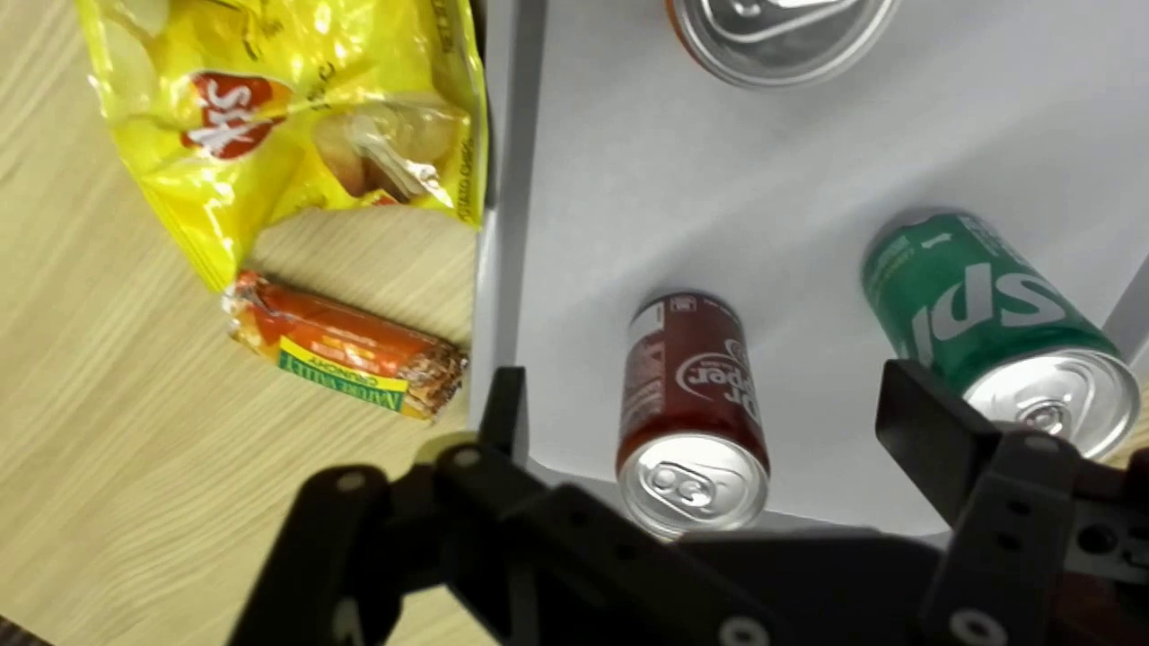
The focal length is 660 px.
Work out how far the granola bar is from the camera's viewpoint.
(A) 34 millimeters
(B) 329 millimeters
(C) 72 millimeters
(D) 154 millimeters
B
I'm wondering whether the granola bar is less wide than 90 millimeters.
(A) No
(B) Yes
B
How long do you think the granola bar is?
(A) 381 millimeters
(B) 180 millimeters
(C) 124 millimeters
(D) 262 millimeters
C
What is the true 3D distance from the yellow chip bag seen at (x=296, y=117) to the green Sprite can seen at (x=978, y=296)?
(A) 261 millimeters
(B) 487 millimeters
A
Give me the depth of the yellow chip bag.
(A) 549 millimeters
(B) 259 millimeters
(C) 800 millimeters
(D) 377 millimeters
B
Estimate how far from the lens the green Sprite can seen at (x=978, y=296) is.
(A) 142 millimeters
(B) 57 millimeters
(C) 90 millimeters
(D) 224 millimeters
D
